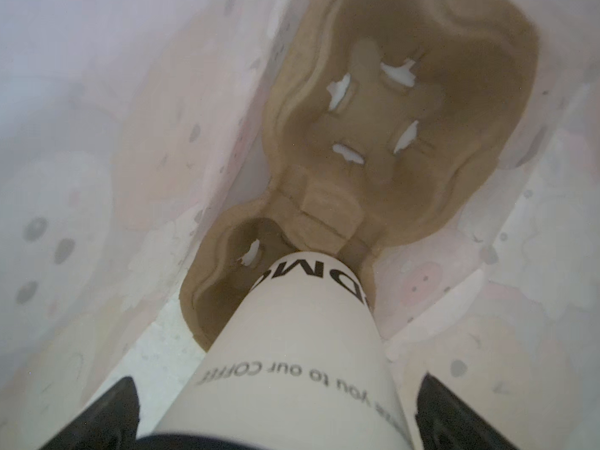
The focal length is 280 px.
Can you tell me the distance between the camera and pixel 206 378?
74 millimetres

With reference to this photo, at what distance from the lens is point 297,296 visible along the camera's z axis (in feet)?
0.35

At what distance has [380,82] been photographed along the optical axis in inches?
6.23

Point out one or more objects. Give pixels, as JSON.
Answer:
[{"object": "brown moulded pulp cup carrier", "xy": [493, 71]}, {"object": "small white printed paper cup", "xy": [292, 334]}]

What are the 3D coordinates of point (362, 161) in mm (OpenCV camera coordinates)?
(36, -35, 171)

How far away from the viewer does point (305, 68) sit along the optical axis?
0.470 ft

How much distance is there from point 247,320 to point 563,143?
189mm

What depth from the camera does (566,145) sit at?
0.548 feet

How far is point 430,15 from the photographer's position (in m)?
0.14

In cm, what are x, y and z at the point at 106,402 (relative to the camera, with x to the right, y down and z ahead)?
(-5.4, 4.6, 7.4)

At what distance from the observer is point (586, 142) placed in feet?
0.55

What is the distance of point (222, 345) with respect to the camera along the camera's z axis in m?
0.09

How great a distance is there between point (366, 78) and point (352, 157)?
4.0 cm

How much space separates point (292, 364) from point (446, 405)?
4.3 cm
